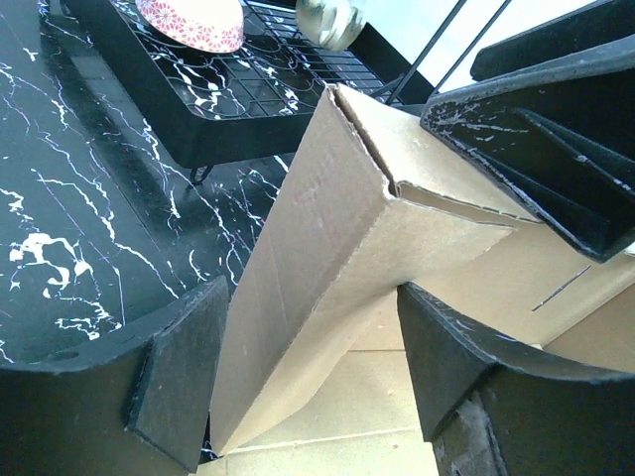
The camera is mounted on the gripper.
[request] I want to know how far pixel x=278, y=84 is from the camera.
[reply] 489 millimetres
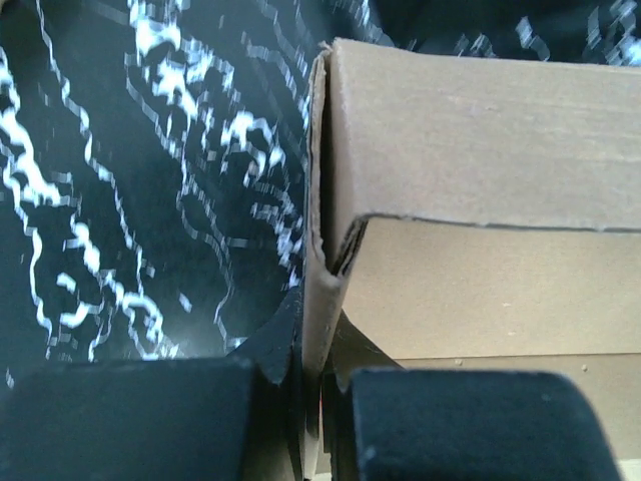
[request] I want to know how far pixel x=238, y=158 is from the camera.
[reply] 251 millimetres
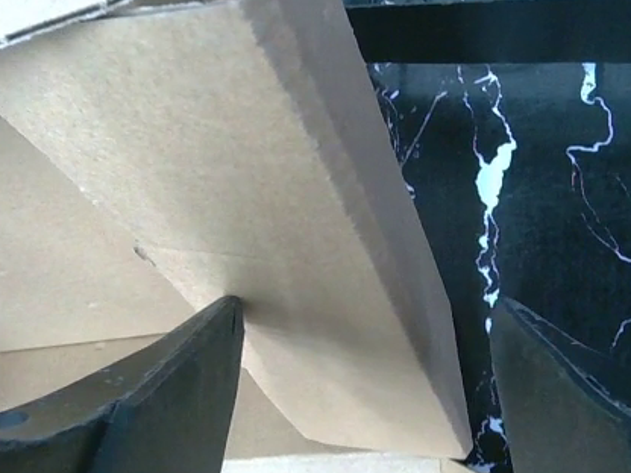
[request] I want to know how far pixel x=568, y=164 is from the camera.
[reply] 226 millimetres
